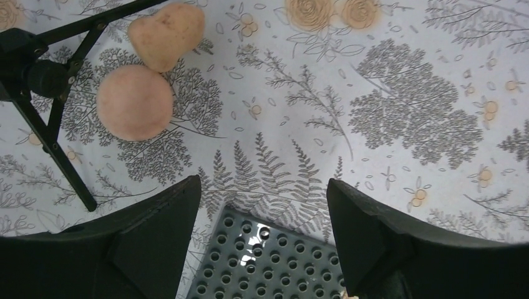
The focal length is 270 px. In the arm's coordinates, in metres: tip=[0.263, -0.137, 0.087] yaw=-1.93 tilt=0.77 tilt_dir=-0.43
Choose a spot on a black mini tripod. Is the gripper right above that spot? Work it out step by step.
Black mini tripod: at (45, 77)
Where the gripper would land: (257, 165)
Error right in the image ≈ -0.122 m
Error up in the image ≈ 0.061 m
Image right, in the arm's axes = (cos(yaw), sin(yaw)) = (cos(-1.93), sin(-1.93)) = (-0.352, -0.936)
Image up, in the arm's axes = (-sin(yaw), cos(yaw)) = (0.936, -0.352)
Move = error right * image right + error up * image up = -0.122 * (-0.352, -0.936) + 0.061 * (0.936, -0.352) = (0.100, 0.093) m
Goal = tip + move = (0.263, -0.137) + (0.100, 0.093) = (0.363, -0.044) m
Distance to move = sqrt(0.100^2 + 0.093^2) = 0.137 m
Lined up (within 0.02 m)? 0.137 >= 0.02, so no
